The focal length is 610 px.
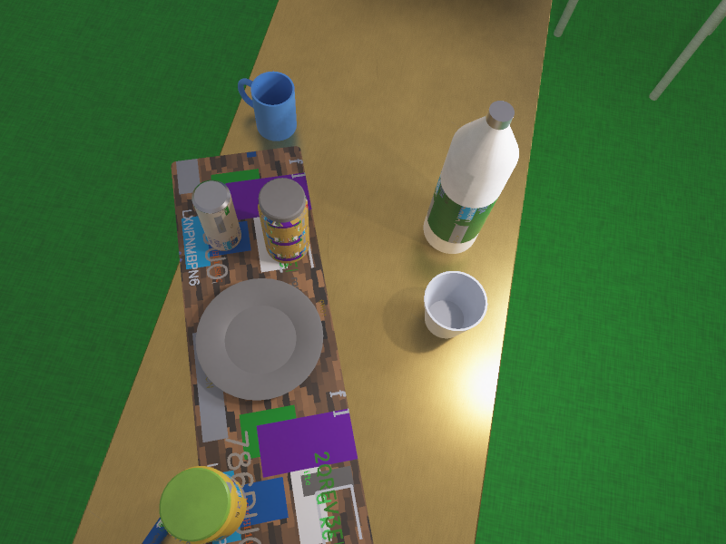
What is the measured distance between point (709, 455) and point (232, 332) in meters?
1.314

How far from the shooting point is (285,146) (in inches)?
40.87

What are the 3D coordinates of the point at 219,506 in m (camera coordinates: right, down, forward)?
(-0.161, 0.263, 0.682)

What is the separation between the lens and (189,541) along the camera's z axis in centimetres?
66.9

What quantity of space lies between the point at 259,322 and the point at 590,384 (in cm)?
104.9

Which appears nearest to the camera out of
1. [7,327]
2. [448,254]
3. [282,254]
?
[282,254]

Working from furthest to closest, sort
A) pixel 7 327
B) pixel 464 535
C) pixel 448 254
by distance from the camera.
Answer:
pixel 7 327 → pixel 448 254 → pixel 464 535

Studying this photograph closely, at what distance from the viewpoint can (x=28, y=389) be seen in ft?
4.964

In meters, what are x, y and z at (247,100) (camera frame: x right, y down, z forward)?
(-0.196, -0.291, 1.032)

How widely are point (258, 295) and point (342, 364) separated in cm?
16.5

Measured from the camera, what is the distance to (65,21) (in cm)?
195.5

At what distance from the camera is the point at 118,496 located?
0.814 m

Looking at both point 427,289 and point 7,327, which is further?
point 7,327

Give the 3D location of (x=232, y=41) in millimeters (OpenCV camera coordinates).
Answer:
(-420, -745, 1966)

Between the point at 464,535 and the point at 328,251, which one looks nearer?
the point at 464,535

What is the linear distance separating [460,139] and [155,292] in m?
1.118

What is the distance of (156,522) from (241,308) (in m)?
0.310

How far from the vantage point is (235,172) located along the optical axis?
1012mm

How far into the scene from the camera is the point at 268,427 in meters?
0.860

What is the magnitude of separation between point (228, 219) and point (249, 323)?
158 millimetres

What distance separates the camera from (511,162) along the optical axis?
765 millimetres

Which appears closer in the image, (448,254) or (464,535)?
(464,535)

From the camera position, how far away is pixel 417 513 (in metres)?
0.829
